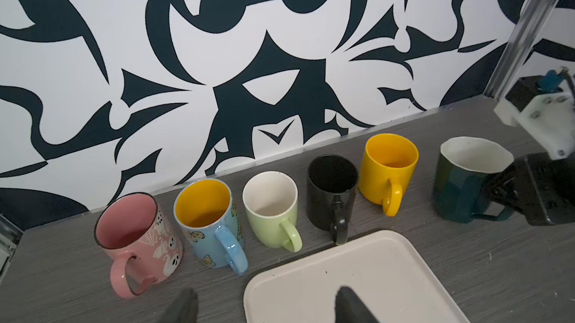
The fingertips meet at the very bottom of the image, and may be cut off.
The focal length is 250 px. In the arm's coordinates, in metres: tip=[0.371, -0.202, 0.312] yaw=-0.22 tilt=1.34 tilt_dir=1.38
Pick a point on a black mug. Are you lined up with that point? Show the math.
Black mug: at (331, 170)
Spot straight below the gripper: below the picture
Offset right in the picture: about 0.101 m
Offset up in the picture: about 0.285 m
Picture right, in the arm's axes = (cos(yaw), sin(yaw)) = (cos(-0.22), sin(-0.22)) = (0.976, -0.218)
Picture up, in the arm's axes = (-sin(yaw), cos(yaw)) = (0.218, 0.976)
Move = offset right * picture right + offset up * picture up = 0.101 * (0.976, -0.218) + 0.285 * (0.218, 0.976) = (0.161, 0.256) m
Target = tip + move = (0.371, -0.202) + (0.161, 0.256) = (0.532, 0.054) m
Length of the move = sqrt(0.161^2 + 0.256^2) = 0.302 m
Lined up (within 0.02 m)? 0.302 >= 0.02, so no
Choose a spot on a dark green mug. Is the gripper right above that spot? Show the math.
Dark green mug: at (472, 157)
Spot straight below the gripper: below the picture
Offset right in the picture: about 0.312 m
Offset up in the picture: about 0.261 m
Picture right, in the arm's axes = (cos(yaw), sin(yaw)) = (cos(-0.22), sin(-0.22)) = (0.976, -0.218)
Picture up, in the arm's axes = (-sin(yaw), cos(yaw)) = (0.218, 0.976)
Move = offset right * picture right + offset up * picture up = 0.312 * (0.976, -0.218) + 0.261 * (0.218, 0.976) = (0.361, 0.187) m
Target = tip + move = (0.371, -0.202) + (0.361, 0.187) = (0.732, -0.015) m
Length of the move = sqrt(0.361^2 + 0.187^2) = 0.407 m
Lined up (within 0.02 m)? 0.407 >= 0.02, so no
